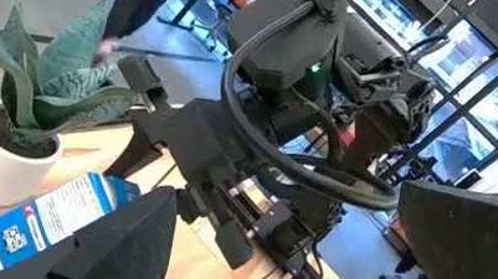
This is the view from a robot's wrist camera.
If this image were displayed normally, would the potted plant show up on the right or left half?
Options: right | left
left
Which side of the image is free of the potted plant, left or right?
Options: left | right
right
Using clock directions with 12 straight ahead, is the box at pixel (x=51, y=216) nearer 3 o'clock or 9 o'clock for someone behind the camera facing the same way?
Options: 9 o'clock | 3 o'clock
9 o'clock
